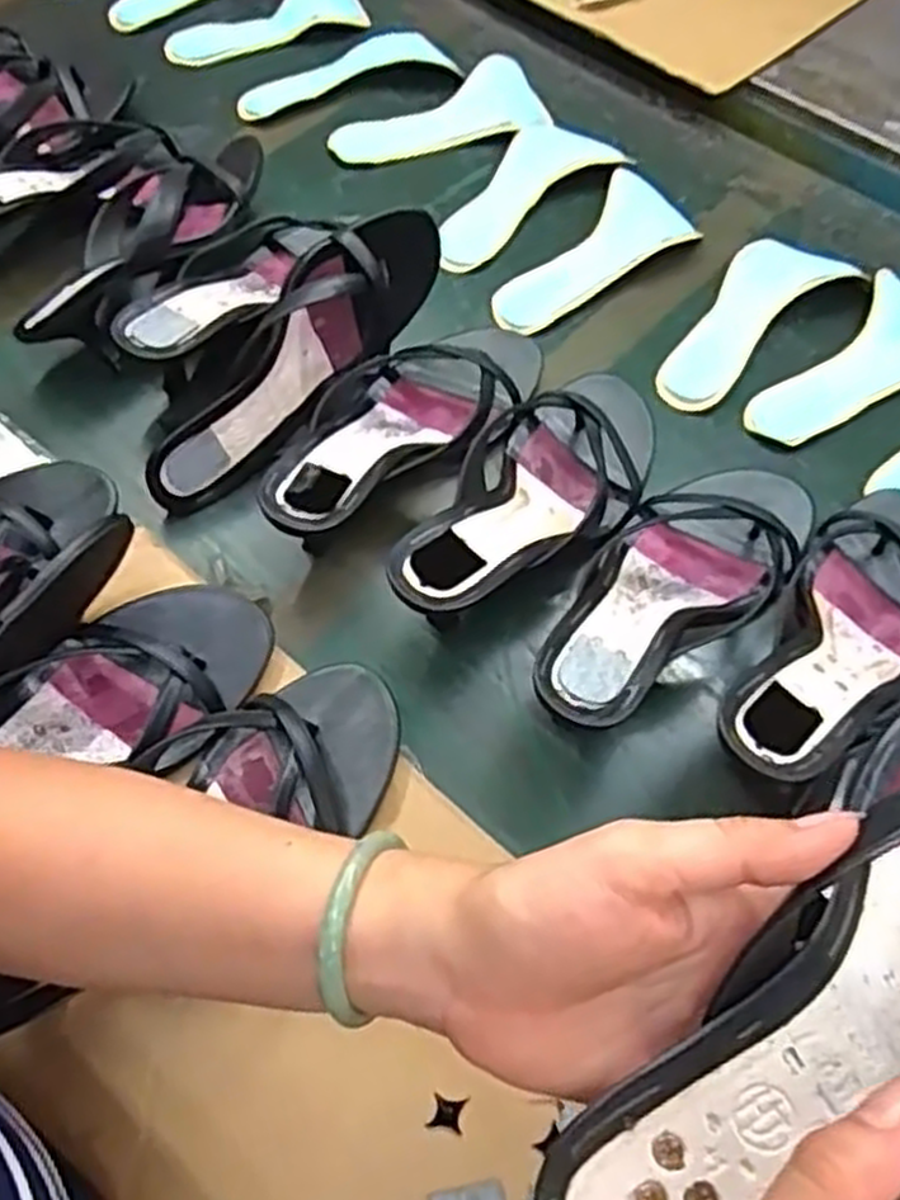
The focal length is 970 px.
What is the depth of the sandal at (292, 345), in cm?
59.9
